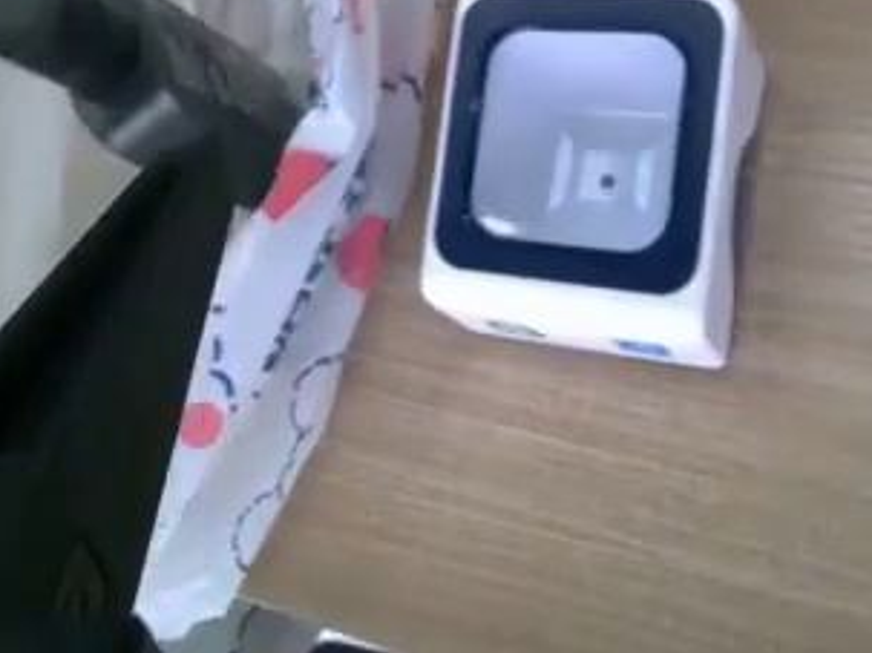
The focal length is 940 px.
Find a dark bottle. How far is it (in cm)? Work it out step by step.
Pixel: (171, 90)
Edges: (88, 126), (169, 4)
Apparent size = √((169 − 88)² + (126 − 4)²) = 146 px
Physical size ≈ 4.9 cm
Distance = focal length × physical size / apparent size = 940 × 4.9 / 146 = 31.5 cm
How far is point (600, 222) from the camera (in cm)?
28.5
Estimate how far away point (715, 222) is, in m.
0.28
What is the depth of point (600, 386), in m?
0.33
